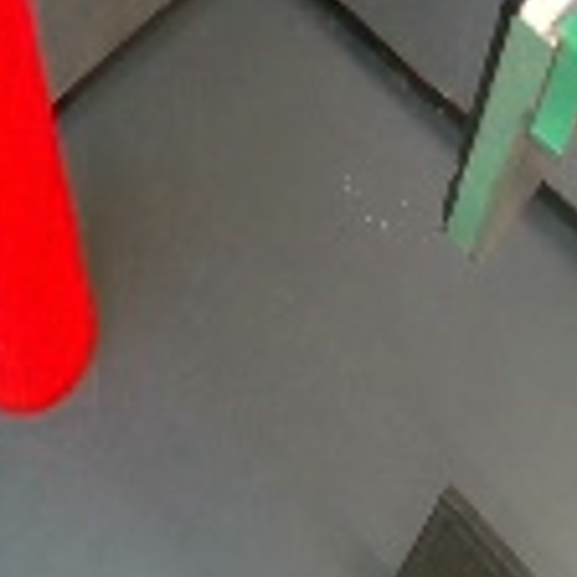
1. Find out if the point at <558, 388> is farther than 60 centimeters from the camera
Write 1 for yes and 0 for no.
0
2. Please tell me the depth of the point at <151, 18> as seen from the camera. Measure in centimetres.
I'd estimate 37.7 centimeters.
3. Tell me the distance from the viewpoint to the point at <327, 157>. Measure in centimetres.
35.1 centimeters from the camera.
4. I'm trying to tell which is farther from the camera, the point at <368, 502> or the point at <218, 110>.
I think the point at <218, 110>.
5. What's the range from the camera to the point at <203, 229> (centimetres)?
Roughly 33.3 centimeters.
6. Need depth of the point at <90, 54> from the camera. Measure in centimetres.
It's roughly 35.3 centimeters from the lens.
